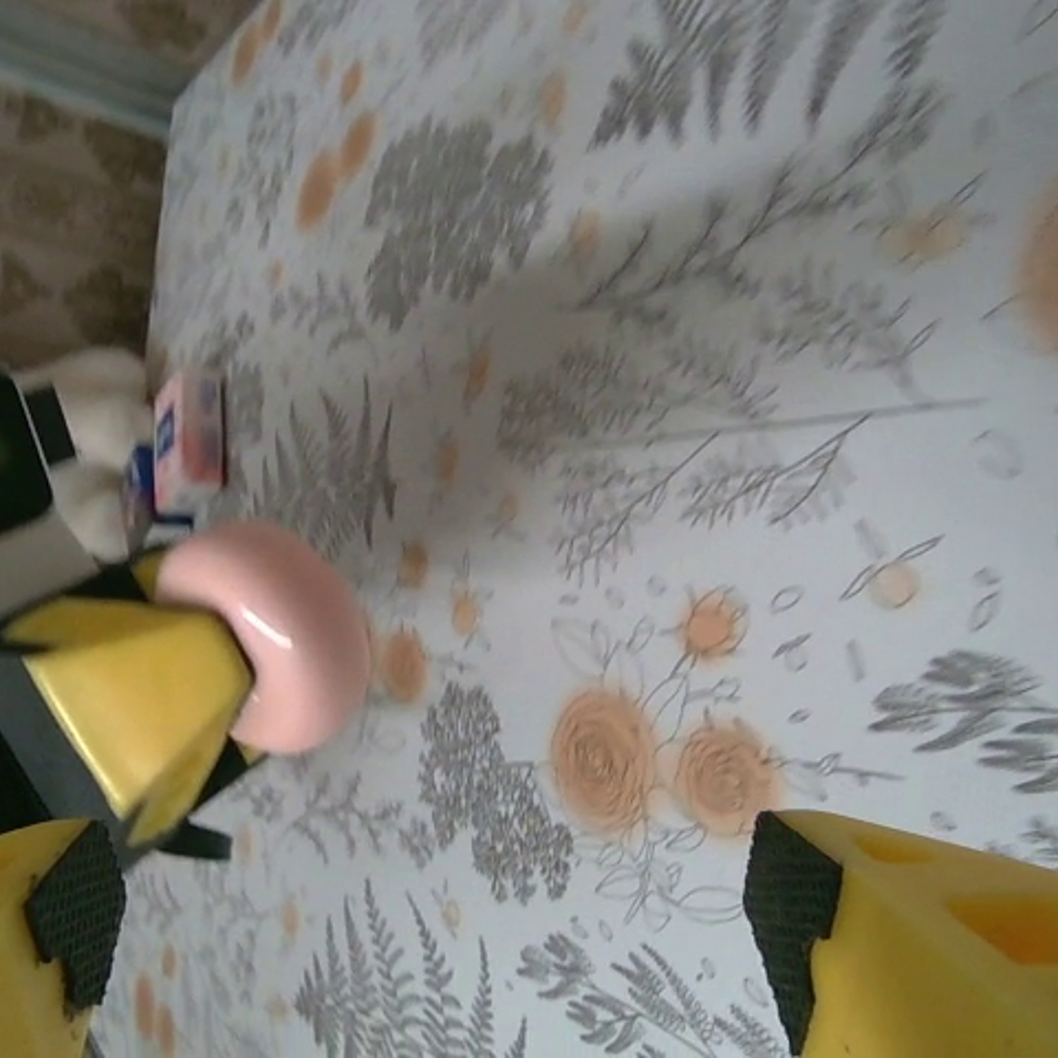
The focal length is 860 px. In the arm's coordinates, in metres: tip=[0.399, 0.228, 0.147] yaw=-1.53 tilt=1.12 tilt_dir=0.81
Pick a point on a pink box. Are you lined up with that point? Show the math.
Pink box: pixel (190, 461)
Spot straight below the gripper: (989, 801)
Error right in the picture ≈ -0.377 m
Error up in the picture ≈ 0.178 m
Picture right, in the arm's axes = (cos(yaw), sin(yaw)) = (cos(-1.53), sin(-1.53)) = (0.041, -0.999)
Picture up, in the arm's axes = (-sin(yaw), cos(yaw)) = (0.999, 0.041)
Move = error right × picture right + error up × picture up = -0.377 × (0.041, -0.999) + 0.178 × (0.999, 0.041) = (0.162, 0.384) m
New position = tip + move = (0.399, 0.228) + (0.162, 0.384) = (0.561, 0.612) m
Length of the move = √(0.162² + 0.384²) = 0.417 m
Lined up (within 0.02 m)? 0.417 ≥ 0.02, so no
